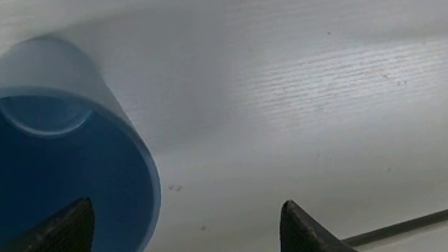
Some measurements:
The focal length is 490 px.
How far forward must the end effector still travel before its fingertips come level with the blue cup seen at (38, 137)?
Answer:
Approx. 10 centimeters.
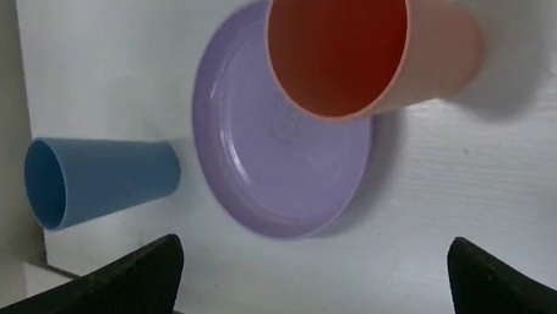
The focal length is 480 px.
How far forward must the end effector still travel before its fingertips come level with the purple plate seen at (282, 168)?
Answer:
Approx. 20 centimeters.
